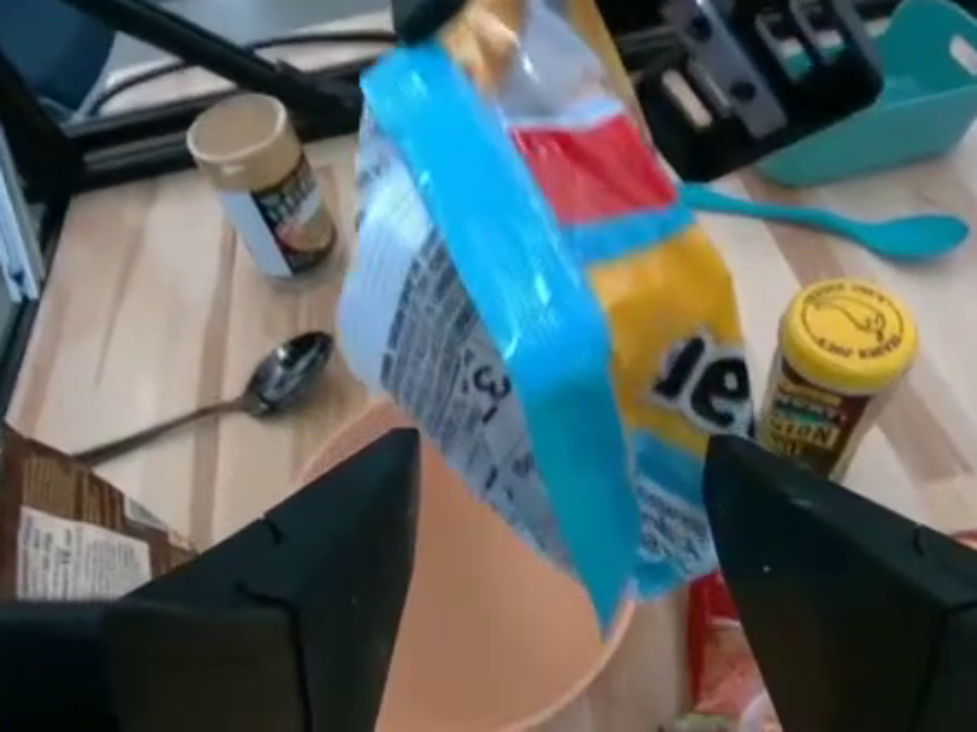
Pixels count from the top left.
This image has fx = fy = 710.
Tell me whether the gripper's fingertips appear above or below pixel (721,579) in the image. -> above
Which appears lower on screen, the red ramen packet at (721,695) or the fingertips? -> the red ramen packet at (721,695)
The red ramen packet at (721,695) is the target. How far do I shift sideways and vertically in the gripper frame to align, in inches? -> right 2.9 in / down 6.4 in
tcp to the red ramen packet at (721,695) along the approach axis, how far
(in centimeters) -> 10.7 cm
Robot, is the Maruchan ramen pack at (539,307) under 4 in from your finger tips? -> yes
